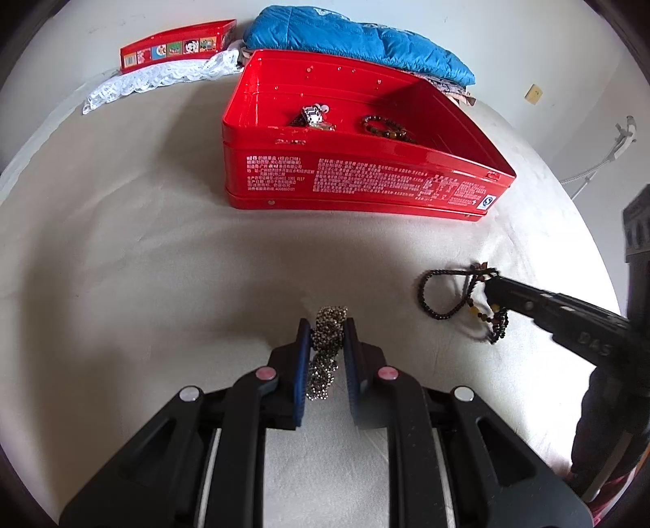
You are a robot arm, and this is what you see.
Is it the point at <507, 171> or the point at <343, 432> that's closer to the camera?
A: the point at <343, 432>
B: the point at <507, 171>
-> A
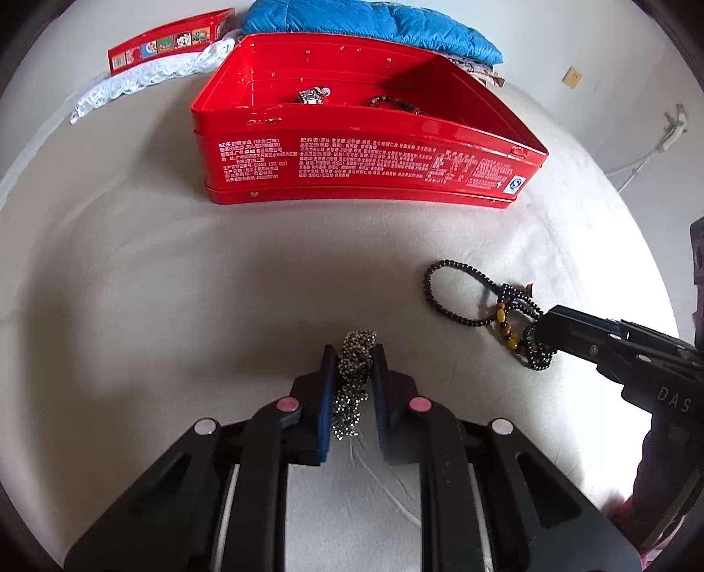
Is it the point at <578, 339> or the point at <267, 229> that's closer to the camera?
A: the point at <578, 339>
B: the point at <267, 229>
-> A
